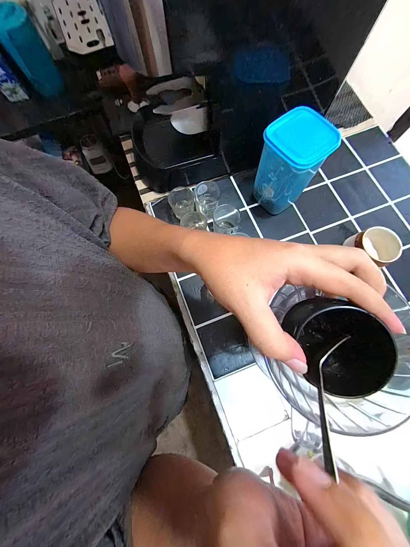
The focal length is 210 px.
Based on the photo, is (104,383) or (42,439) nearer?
(42,439)

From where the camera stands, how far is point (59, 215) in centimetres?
21.8

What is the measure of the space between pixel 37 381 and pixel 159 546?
21.5cm

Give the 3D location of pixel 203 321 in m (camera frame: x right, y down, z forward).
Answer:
(-0.002, 0.093, 0.402)

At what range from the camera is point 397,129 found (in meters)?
1.524

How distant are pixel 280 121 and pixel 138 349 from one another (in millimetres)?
394

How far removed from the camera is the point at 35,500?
0.423ft

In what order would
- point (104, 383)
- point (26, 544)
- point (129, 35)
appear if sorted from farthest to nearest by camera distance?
point (129, 35) > point (104, 383) > point (26, 544)

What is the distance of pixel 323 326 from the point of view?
0.618ft

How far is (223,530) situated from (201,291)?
33.8 centimetres

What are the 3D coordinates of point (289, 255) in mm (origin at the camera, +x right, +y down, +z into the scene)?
(60, -13, 147)

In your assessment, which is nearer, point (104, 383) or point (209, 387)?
point (104, 383)

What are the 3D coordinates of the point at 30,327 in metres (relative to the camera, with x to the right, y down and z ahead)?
(-0.123, 0.038, 0.148)

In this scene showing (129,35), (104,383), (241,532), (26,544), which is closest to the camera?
(241,532)

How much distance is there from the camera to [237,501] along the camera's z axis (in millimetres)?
98

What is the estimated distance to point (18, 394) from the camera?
0.438ft

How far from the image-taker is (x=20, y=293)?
15.0 centimetres

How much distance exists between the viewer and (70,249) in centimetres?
20.3

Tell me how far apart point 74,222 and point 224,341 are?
1.006ft

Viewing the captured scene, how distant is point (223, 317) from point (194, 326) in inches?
2.25

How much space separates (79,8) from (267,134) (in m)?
0.721

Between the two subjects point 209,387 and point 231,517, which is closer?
point 231,517

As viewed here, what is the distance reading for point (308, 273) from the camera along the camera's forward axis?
0.143 metres
